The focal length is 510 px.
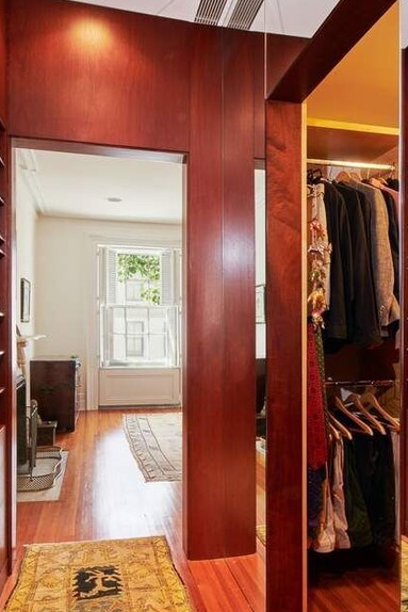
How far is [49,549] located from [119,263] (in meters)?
5.33

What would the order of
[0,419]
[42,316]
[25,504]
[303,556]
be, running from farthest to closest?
[42,316] > [25,504] > [0,419] > [303,556]

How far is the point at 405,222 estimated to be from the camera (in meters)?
0.73

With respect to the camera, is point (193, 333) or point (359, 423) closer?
point (359, 423)

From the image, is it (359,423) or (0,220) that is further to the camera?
(0,220)

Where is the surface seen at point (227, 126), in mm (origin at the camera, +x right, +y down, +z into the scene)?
(126, -934, 2700)

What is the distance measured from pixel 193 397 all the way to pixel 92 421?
4.25m

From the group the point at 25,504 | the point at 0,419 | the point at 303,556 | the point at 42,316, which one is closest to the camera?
the point at 303,556

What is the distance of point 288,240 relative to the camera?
189 centimetres

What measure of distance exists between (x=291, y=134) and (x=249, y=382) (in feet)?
4.19

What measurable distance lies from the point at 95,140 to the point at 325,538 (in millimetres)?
2095

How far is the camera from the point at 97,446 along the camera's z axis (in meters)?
5.11

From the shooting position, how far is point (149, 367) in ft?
24.8

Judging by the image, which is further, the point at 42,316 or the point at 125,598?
the point at 42,316

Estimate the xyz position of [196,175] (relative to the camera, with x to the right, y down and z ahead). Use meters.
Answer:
(-0.03, -0.67, 2.65)

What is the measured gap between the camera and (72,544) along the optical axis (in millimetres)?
2706

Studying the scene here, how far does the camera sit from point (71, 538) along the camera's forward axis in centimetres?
279

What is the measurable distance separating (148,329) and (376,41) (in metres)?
6.51

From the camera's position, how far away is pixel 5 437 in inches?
95.4

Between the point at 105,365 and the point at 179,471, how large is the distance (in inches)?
138

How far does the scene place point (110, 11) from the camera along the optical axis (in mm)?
2592

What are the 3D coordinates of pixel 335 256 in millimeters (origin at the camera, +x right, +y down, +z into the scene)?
(522, -193, 2007)

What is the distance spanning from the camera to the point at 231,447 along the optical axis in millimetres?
2607
